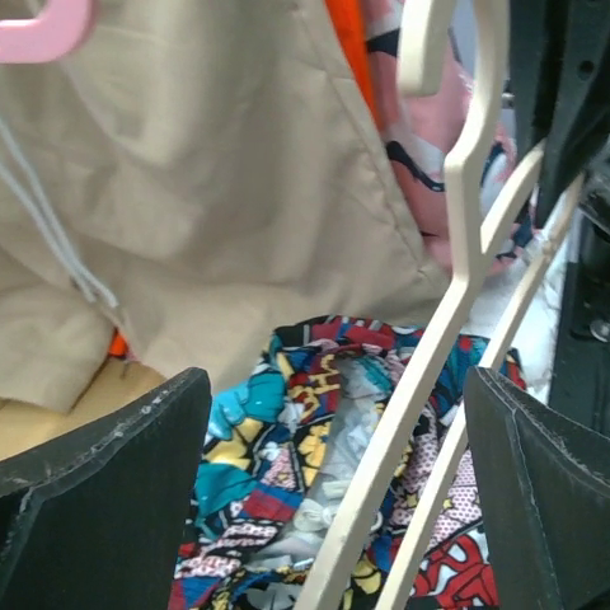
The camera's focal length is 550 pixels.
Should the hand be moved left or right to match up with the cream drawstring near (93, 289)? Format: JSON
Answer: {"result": "left"}
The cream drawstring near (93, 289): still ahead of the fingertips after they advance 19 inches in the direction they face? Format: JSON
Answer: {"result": false}
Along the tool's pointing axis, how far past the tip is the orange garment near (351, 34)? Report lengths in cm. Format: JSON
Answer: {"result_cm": 33.7}
